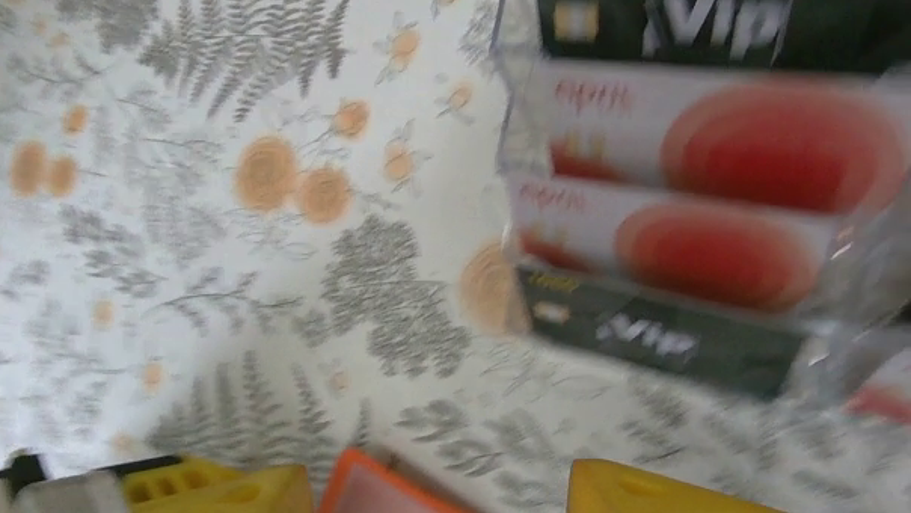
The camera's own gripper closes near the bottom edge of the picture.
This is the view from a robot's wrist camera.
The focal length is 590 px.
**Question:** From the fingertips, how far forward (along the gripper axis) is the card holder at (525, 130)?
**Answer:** 0.104 m

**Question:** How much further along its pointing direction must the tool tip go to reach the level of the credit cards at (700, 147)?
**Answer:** 0.078 m

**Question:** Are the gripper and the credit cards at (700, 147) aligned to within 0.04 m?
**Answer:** Nope

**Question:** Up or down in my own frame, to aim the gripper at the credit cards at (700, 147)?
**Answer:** Up

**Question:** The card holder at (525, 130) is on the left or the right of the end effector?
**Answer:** Right

